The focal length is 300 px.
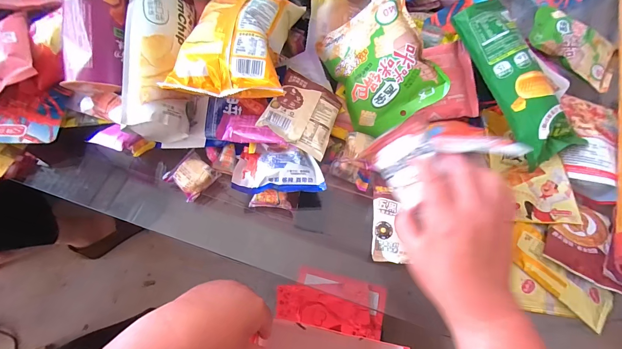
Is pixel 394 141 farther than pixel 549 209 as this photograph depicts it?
No

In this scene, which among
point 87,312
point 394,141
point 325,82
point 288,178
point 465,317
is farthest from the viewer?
point 87,312

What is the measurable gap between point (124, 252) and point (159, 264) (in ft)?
0.33

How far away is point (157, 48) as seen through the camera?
353 millimetres

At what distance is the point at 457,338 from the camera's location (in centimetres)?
26.5

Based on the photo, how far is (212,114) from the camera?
0.40 m

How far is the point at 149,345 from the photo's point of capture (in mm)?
252

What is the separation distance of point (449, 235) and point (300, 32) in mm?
330

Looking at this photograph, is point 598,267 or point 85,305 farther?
point 85,305

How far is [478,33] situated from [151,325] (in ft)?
1.60

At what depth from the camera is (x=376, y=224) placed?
14.42 inches

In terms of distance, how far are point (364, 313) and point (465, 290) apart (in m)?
0.41

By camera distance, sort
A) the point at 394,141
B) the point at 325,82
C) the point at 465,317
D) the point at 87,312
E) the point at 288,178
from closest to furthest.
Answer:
the point at 465,317, the point at 394,141, the point at 288,178, the point at 325,82, the point at 87,312

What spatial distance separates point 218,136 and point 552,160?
0.43 meters

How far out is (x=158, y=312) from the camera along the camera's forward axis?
280 mm

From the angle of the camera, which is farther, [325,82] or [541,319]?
[541,319]

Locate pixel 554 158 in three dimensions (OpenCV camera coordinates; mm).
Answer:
(322, -22, 399)

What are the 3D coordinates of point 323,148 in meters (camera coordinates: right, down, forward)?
(0.016, -0.031, 0.367)

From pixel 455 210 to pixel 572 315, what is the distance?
0.22 m

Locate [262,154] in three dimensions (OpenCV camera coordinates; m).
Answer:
(-0.062, -0.025, 0.384)

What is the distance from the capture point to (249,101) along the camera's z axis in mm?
386

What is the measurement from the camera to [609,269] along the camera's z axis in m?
0.34

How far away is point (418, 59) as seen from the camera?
0.35 meters
